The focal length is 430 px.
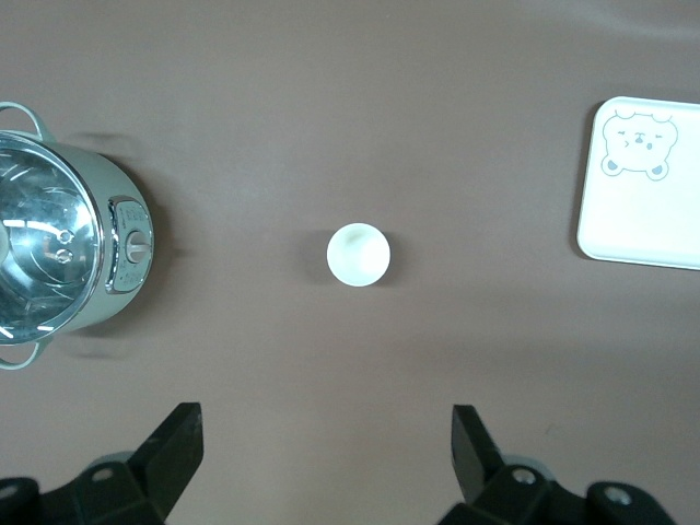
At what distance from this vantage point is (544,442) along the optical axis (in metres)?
0.621

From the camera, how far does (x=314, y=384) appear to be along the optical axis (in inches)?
24.45

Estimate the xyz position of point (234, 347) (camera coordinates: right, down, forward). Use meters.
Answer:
(-0.174, 0.117, 0.619)

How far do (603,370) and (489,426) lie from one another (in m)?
0.183

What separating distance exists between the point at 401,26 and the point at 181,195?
1.263 feet

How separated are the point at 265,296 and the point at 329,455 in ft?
0.840

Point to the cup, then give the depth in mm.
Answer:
[357,255], 536 mm

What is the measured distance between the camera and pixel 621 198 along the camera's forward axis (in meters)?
0.581

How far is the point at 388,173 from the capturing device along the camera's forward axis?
59.2 centimetres

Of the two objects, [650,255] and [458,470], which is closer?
[458,470]

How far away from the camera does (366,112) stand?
0.585m

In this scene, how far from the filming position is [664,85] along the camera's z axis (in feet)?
1.880

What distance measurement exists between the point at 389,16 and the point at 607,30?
0.295 m

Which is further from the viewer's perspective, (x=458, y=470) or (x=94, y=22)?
(x=94, y=22)

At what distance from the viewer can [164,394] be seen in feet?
2.058

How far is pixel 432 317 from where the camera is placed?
608 millimetres

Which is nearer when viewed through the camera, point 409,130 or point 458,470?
point 458,470

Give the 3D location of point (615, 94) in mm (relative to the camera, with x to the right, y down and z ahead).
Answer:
(359, -237, 575)
